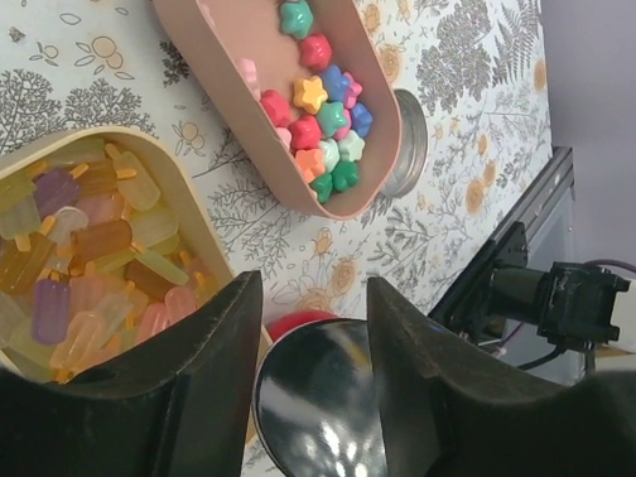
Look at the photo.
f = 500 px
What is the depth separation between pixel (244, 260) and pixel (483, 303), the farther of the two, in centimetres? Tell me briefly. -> It's 25.7 centimetres deeper.
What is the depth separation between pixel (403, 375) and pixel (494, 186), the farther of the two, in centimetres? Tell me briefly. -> It's 47.4 centimetres deeper.
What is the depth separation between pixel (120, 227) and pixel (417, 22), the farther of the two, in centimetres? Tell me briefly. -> It's 18.6 centimetres deeper.
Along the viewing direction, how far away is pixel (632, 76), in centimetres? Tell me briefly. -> 62.0 centimetres.
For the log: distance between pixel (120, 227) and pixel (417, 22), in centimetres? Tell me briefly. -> Just about 31.0 centimetres.
